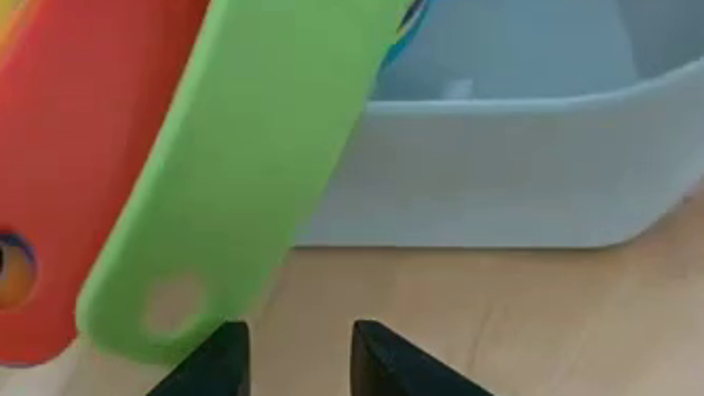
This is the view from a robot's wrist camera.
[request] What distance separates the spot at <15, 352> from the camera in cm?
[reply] around 9.7 cm
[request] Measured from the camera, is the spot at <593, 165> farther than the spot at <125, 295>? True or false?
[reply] true
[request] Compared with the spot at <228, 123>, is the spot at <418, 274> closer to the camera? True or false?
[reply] false
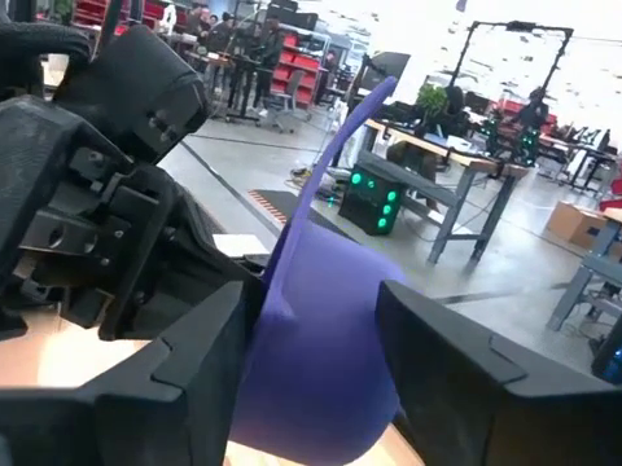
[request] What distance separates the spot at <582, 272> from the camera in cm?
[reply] around 280.5 cm
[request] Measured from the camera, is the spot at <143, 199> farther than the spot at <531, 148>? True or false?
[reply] false
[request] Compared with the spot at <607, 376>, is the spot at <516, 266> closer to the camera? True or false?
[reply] false
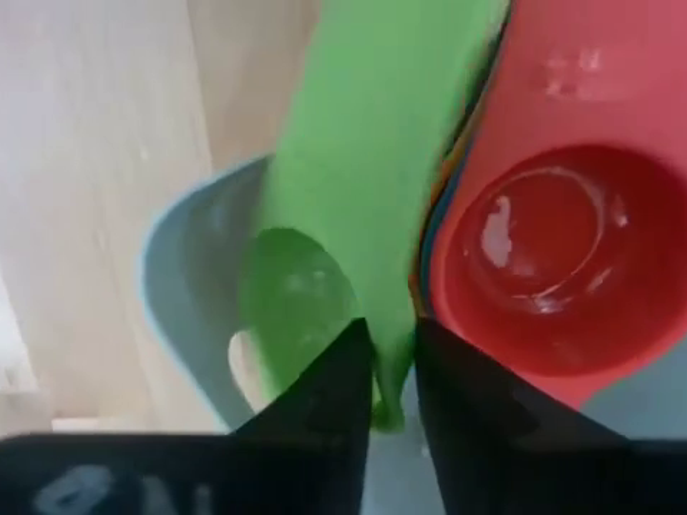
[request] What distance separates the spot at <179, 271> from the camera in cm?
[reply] around 10.2 cm
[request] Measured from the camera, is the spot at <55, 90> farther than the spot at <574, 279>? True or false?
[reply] true
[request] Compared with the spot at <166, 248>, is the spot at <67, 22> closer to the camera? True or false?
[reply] false
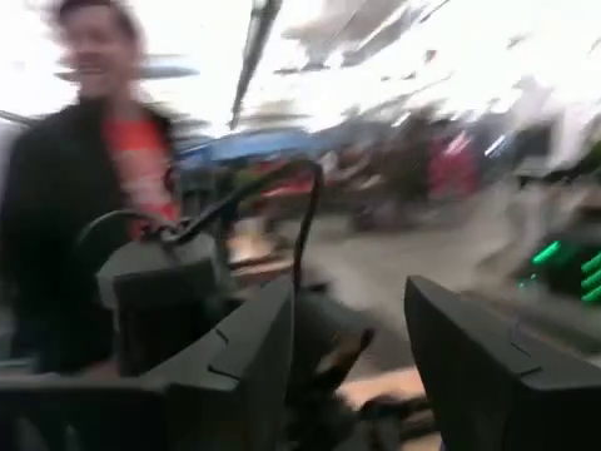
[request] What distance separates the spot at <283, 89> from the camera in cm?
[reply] around 428.1 cm
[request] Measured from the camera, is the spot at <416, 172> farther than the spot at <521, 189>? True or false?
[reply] true
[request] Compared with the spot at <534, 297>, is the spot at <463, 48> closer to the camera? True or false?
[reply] false
